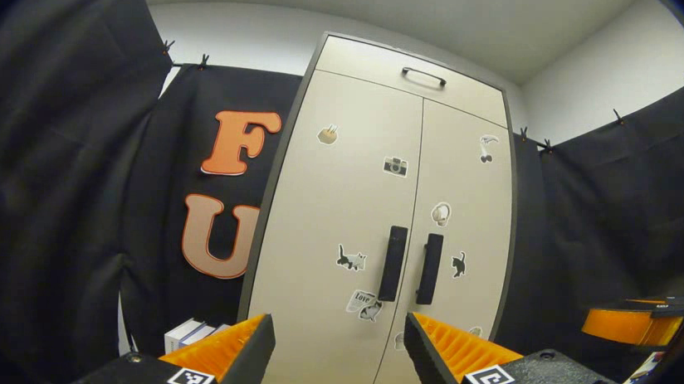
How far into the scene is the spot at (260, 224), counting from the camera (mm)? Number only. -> 424
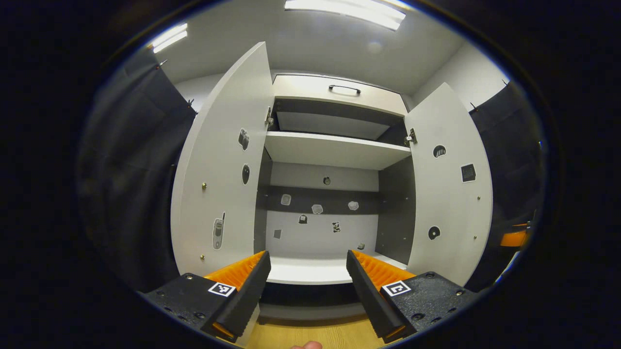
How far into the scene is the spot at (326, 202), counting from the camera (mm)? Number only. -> 367
